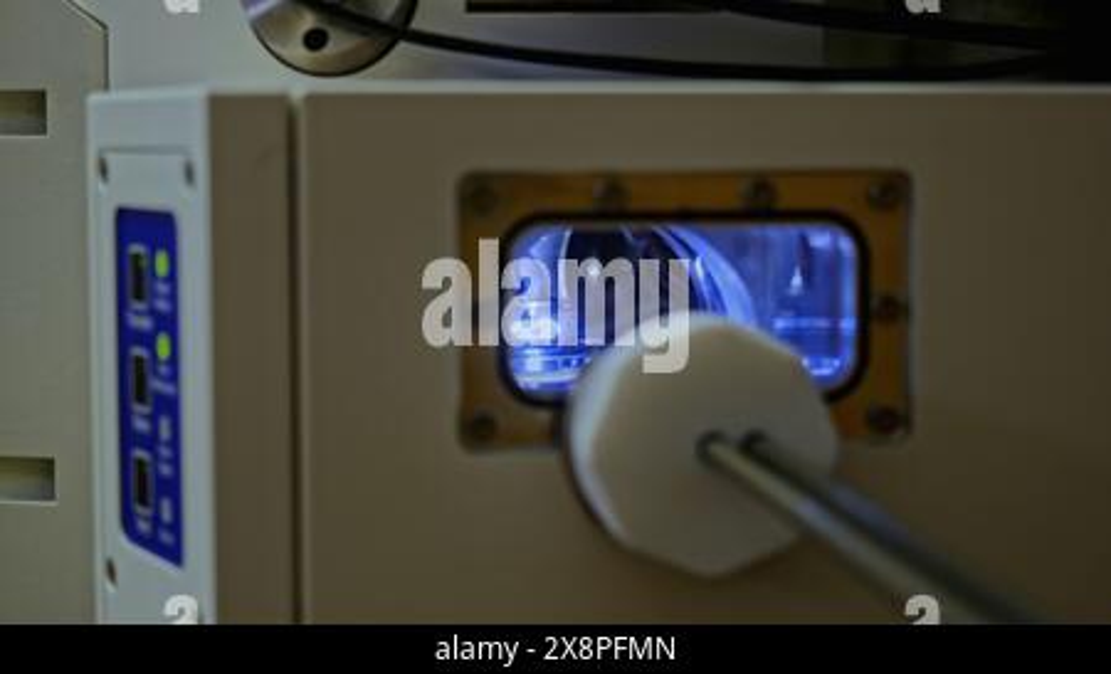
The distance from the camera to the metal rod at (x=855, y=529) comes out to 75.8cm.
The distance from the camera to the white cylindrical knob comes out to 84.4cm.
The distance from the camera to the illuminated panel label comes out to 90.1cm.
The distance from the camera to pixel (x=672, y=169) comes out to 86.6cm.
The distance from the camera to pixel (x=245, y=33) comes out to 101.3cm.
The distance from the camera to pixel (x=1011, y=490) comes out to 88.9cm.
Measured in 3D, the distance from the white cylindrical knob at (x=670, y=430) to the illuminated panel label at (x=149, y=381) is 17.0cm.
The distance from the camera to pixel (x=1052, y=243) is 88.8cm.
